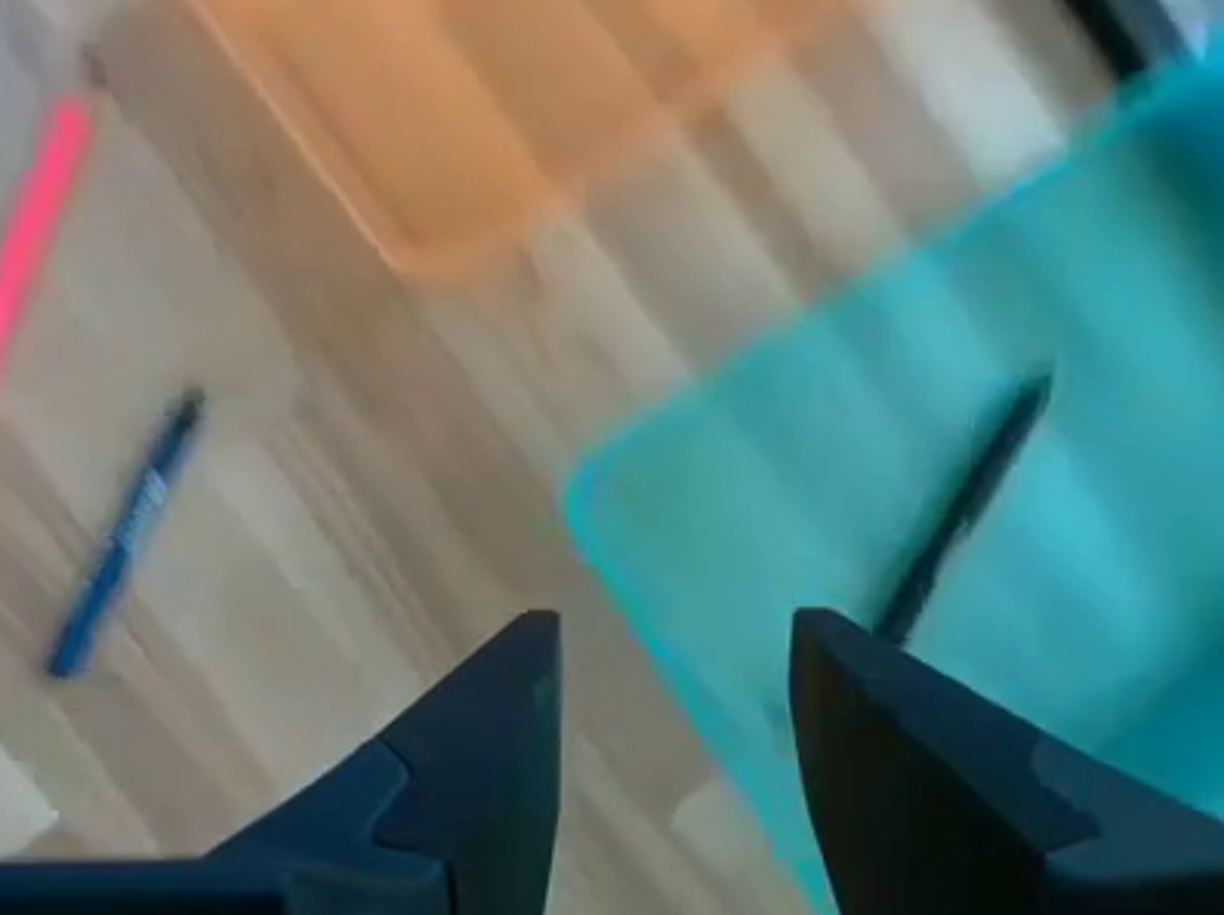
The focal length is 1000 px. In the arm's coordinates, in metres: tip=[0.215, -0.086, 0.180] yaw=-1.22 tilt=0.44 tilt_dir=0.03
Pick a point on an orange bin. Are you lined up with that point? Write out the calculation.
Orange bin: at (470, 56)
Where the gripper would land: (536, 577)
Offset right in the image ≈ -0.022 m
Offset up in the image ≈ 0.159 m
Image right, in the arm's axes = (cos(yaw), sin(yaw)) = (cos(-1.22), sin(-1.22)) = (0.344, -0.939)
Image up, in the arm's axes = (-sin(yaw), cos(yaw)) = (0.939, 0.344)
Move = offset right × image right + offset up × image up = -0.022 × (0.344, -0.939) + 0.159 × (0.939, 0.344) = (0.142, 0.075) m
New position = tip + move = (0.215, -0.086) + (0.142, 0.075) = (0.357, -0.011) m
Length of the move = √(0.142² + 0.075²) = 0.161 m
Lined up (within 0.02 m)? 0.161 ≥ 0.02, so no
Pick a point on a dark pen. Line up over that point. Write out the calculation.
Dark pen: at (149, 494)
Where the gripper would land: (536, 577)
Offset right in the image ≈ -0.112 m
Offset up in the image ≈ 0.024 m
Image right, in the arm's axes = (cos(yaw), sin(yaw)) = (cos(-1.22), sin(-1.22)) = (0.344, -0.939)
Image up, in the arm's axes = (-sin(yaw), cos(yaw)) = (0.939, 0.344)
Move = offset right × image right + offset up × image up = -0.112 × (0.344, -0.939) + 0.024 × (0.939, 0.344) = (-0.016, 0.113) m
New position = tip + move = (0.215, -0.086) + (-0.016, 0.113) = (0.199, 0.027) m
Length of the move = √((-0.016)² + 0.113²) = 0.114 m
Lined up already (within 0.02 m)? 0.114 ≥ 0.02, so no
